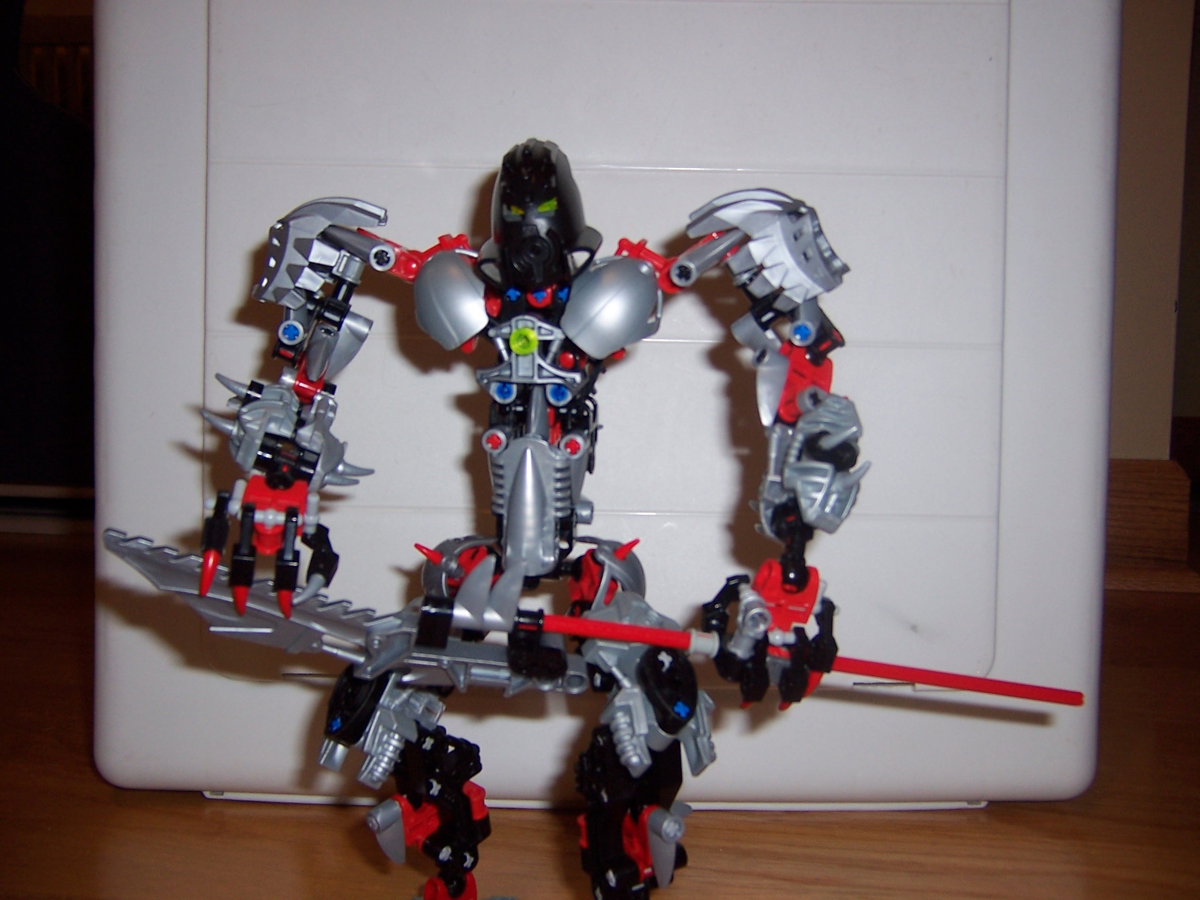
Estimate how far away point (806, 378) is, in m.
0.336
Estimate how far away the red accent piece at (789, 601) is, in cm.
33.2
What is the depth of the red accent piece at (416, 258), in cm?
35.8
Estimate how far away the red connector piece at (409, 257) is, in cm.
35.8
